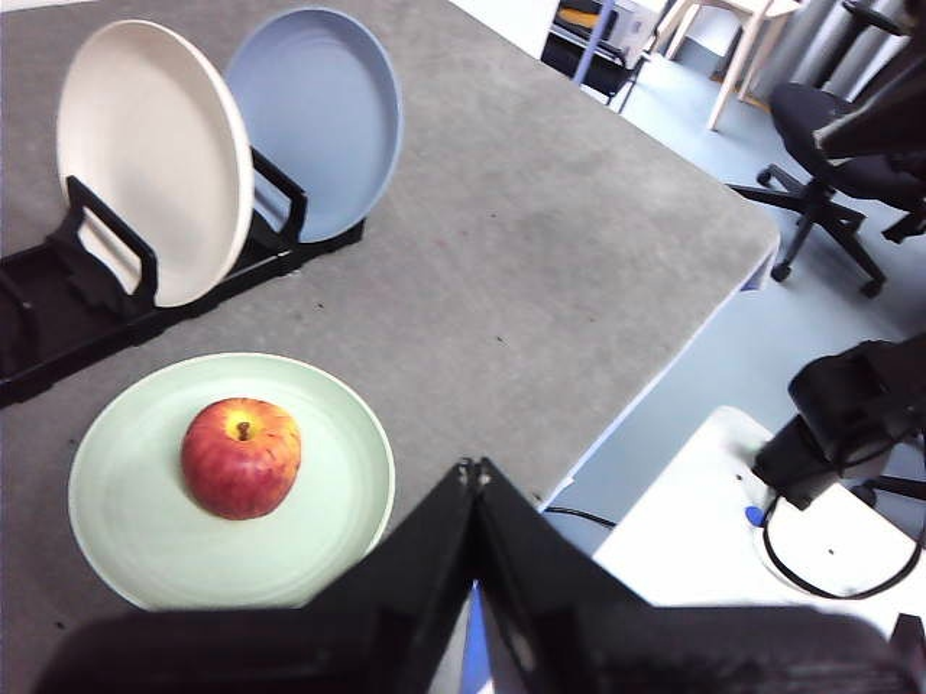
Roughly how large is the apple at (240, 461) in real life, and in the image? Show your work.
True size: about 8.0 cm
Opposite edges: (240, 398), (240, 519)
Size in pixels = 519 - 398 = 121 px
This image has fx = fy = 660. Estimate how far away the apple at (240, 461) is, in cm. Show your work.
Distance = focal length * true size / size in pixels = 660 * 8.0 / 121 = 43.6 cm
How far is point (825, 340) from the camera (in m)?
2.057
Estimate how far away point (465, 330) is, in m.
0.602
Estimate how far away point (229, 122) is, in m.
0.433
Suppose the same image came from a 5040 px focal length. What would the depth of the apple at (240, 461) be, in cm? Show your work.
Distance = focal length * true size / size in pixels = 5040 * 8.0 / 121 = 333.2 cm
